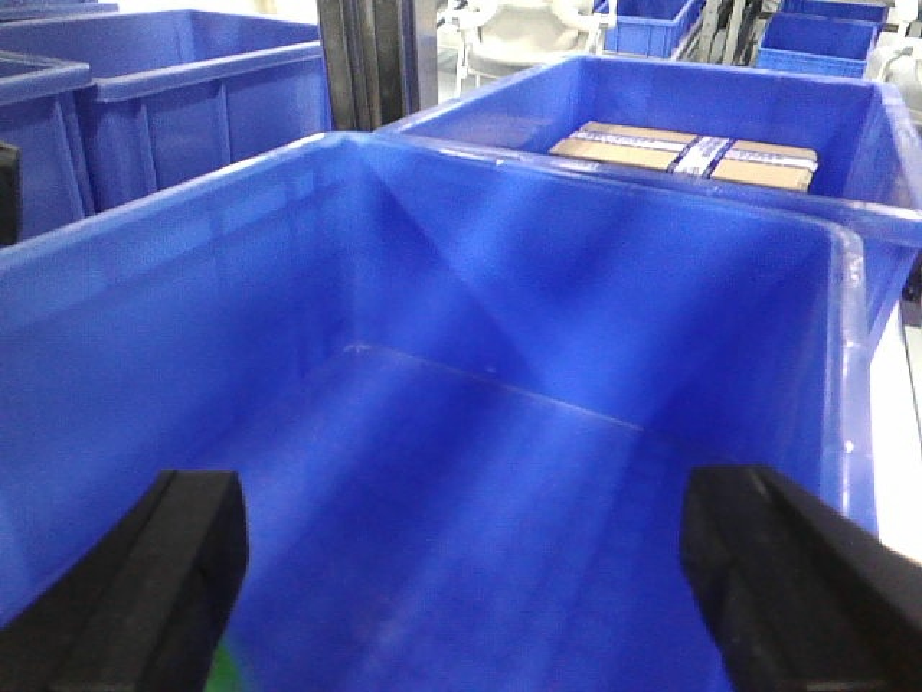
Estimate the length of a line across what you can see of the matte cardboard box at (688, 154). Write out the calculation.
Physical size ≈ 25.3 cm
Edges: (568, 138), (814, 171)
Size in pixels = sqrt((814 - 568)^2 + (171 - 138)^2) = 248 px
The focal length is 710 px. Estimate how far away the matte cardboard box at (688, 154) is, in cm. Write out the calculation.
Distance from the camera = focal length * physical size / size in pixels = 710 * 25.3 / 248 = 72.4 cm
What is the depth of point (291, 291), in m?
0.446
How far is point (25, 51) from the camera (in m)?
0.773
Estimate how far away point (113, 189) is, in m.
0.591
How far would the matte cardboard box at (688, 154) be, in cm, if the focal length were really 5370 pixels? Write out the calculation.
Distance from the camera = focal length * physical size / size in pixels = 5370 * 25.3 / 248 = 547.8 cm
